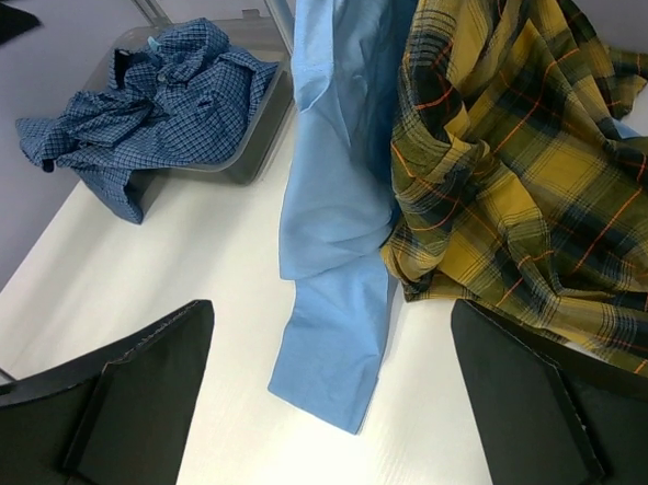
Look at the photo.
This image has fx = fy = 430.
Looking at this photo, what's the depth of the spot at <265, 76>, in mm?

648 millimetres.

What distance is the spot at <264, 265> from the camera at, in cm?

Estimated at 60.2 centimetres.

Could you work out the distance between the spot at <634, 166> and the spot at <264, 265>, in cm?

Estimated: 43.8 centimetres.

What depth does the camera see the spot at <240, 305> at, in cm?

Around 58.5 centimetres.

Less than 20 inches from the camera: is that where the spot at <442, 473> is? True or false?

true

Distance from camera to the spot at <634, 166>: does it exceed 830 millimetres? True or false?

false

